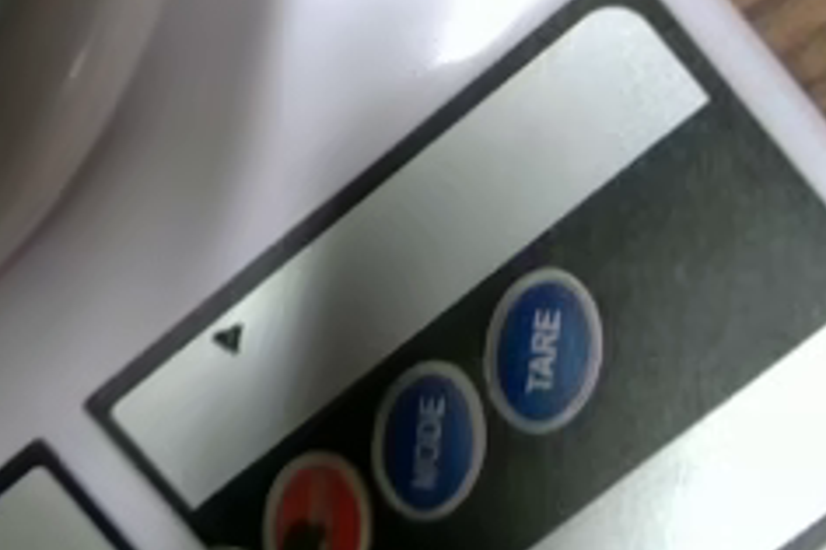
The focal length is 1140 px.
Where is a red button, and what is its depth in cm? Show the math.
Position in the image: (320, 495)
Edges: (267, 499), (370, 520)
Span in the image = √((370 − 267)² + (520 − 499)²) = 105 px
Actual span ≈ 1.1 cm
Distance from the camera = focal length × actual span ÷ span in the image = 1140 × 1.1 ÷ 105 = 11.9 cm
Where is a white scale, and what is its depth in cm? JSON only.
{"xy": [474, 260], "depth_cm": 11.0}
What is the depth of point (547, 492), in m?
0.112
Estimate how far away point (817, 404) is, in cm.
10.9
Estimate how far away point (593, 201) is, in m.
0.109
